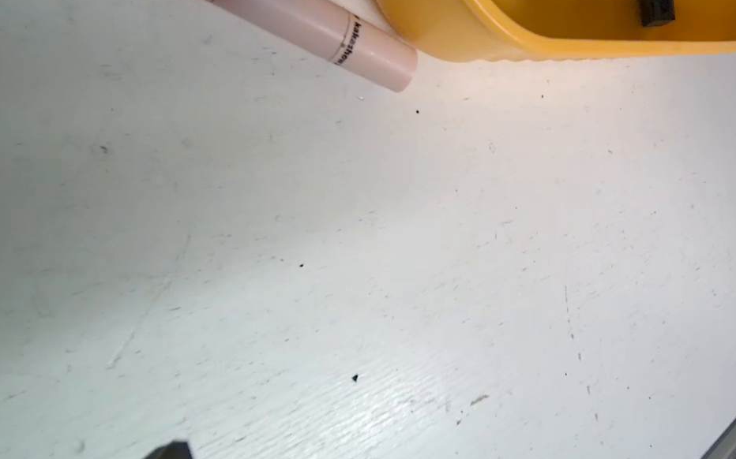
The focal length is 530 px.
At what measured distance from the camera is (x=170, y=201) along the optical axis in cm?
18.2

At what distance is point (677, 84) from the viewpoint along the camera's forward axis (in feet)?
1.071

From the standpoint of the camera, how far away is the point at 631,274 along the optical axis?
0.298 metres

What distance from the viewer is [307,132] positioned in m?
0.202

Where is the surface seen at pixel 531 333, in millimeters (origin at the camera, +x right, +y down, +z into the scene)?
(81, 47, 256)

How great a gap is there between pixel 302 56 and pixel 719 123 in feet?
1.075

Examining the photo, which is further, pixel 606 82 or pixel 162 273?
pixel 606 82

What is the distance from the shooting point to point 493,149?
0.802 feet

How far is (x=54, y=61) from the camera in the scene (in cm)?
16.8

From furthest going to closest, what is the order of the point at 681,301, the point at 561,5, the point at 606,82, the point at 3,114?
the point at 681,301 → the point at 606,82 → the point at 561,5 → the point at 3,114

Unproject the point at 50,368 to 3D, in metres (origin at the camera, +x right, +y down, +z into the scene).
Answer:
(-0.082, 0.034, 0.170)

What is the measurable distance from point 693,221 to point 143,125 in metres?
0.332

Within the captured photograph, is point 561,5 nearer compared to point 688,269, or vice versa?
point 561,5

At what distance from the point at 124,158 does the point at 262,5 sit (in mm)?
61

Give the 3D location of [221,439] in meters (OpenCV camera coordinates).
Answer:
(-0.043, 0.061, 0.190)

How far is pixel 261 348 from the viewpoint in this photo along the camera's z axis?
0.642ft

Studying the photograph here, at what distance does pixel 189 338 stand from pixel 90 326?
0.086 ft

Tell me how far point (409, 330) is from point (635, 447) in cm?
17.6

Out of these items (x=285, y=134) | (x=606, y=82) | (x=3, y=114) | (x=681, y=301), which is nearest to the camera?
(x=3, y=114)

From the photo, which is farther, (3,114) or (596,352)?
(596,352)

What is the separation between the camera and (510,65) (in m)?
0.249

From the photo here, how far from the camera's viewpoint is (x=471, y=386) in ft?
0.784

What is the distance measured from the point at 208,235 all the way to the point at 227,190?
0.048ft
